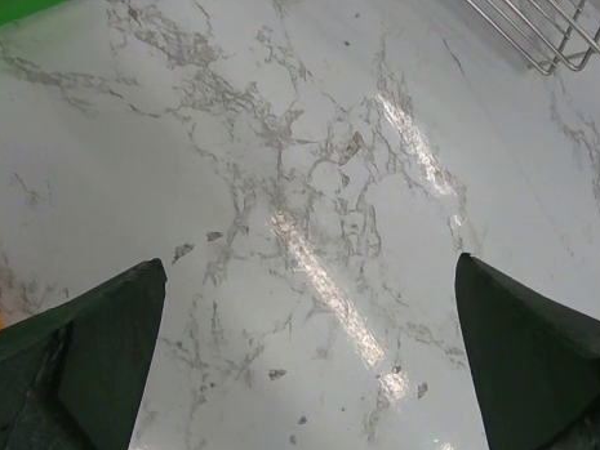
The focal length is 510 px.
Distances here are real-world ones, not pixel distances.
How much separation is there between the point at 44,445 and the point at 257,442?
0.231 m

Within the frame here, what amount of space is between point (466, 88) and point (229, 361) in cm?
25.3

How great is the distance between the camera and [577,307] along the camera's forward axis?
39.4 centimetres

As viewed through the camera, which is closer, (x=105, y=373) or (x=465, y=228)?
(x=105, y=373)

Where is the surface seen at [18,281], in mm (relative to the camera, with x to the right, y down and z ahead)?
(-142, 29, 259)

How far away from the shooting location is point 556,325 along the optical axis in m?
0.091

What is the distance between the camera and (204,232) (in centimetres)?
29.3

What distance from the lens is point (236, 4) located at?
0.307m

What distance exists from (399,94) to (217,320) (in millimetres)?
192

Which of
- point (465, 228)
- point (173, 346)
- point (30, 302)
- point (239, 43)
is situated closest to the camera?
point (30, 302)

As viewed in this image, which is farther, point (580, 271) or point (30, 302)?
point (580, 271)

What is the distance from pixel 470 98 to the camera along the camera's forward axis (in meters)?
0.367

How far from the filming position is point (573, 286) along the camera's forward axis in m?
0.393

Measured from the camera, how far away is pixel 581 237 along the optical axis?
0.399m

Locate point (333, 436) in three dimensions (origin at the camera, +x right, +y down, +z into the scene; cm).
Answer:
(2.1, 13.0, 31.5)

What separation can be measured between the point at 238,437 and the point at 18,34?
25.1 cm

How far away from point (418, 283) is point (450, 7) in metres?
0.205

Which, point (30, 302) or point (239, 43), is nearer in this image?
point (30, 302)

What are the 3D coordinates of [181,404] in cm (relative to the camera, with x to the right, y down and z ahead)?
(-6.6, 9.9, 28.4)

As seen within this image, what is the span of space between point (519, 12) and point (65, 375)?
411 mm

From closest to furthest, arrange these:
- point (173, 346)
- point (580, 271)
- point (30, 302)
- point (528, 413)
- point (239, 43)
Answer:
point (528, 413), point (30, 302), point (173, 346), point (239, 43), point (580, 271)

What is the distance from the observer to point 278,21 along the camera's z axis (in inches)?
12.44

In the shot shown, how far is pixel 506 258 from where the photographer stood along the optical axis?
14.58 inches
